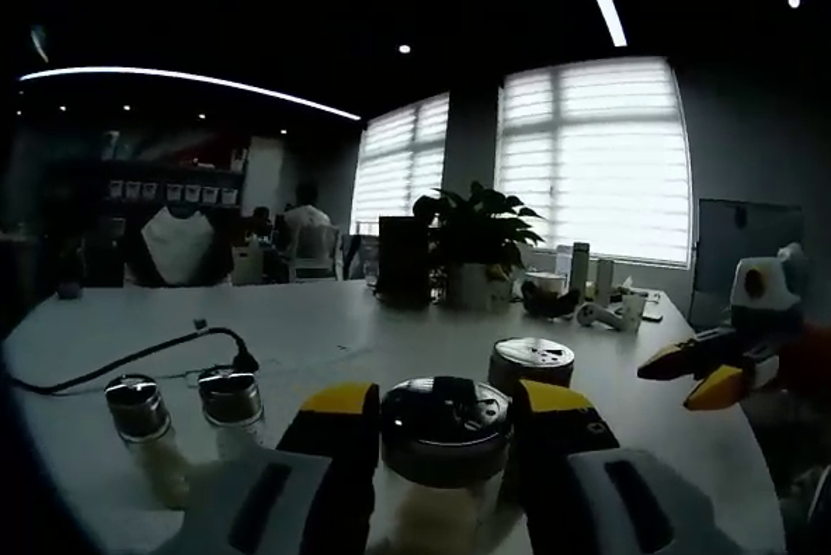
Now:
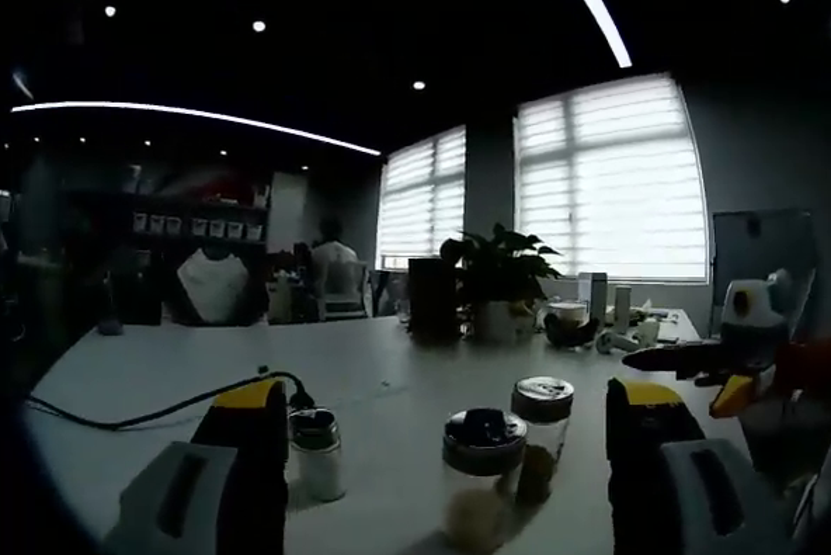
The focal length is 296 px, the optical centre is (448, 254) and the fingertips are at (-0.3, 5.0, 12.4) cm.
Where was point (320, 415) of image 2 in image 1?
[239, 378]
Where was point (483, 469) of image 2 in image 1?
[441, 479]
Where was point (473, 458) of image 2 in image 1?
[428, 460]
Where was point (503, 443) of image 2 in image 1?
[474, 437]
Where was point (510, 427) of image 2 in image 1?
[486, 405]
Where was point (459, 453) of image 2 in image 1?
[409, 450]
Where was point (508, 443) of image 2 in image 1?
[481, 438]
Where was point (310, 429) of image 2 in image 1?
[224, 393]
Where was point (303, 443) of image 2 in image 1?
[217, 413]
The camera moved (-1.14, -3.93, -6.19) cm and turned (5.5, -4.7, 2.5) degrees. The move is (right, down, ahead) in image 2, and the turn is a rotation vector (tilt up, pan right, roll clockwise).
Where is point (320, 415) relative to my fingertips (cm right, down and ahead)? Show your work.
Same point in image 1: (239, 378)
Lens distortion: too large to triangulate
Depth by eye ~ 21.4 cm
Right of the camera ~ -11.2 cm
Down from the camera ~ 14.1 cm
Offset = (right, down, depth) - fingertips = (-11.2, 14.1, 21.4) - (-0.3, 5.0, 12.4) = (-10.9, 9.1, 9.0) cm
Between the fingers? no
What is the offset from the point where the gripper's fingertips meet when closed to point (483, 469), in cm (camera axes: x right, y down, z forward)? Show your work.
Same point in image 1: (441, 479)
Lens distortion: too large to triangulate
Depth by eye ~ 13.8 cm
Right of the camera ~ 2.1 cm
Down from the camera ~ 12.6 cm
Offset = (right, down, depth) - fingertips = (2.1, 12.6, 13.8) - (-0.3, 5.0, 12.4) = (2.4, 7.6, 1.4) cm
Between the fingers? no
